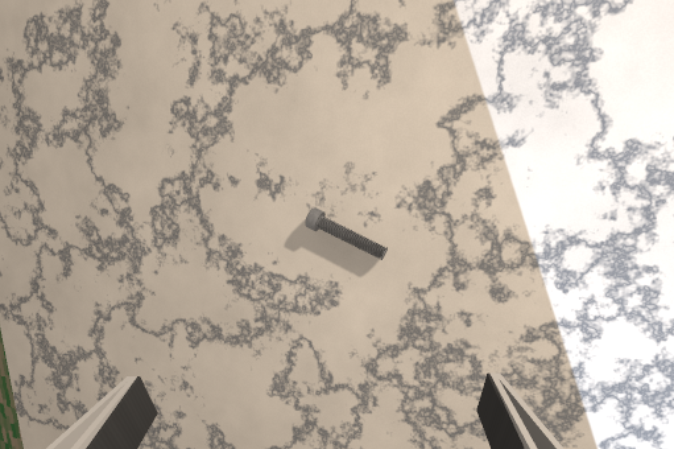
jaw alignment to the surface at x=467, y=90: 7 cm to the right, 7 cm up
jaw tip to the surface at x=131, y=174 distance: 21 cm
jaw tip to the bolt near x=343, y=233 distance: 10 cm
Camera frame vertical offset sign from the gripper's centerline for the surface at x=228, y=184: Up
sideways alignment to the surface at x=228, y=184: 7 cm to the left
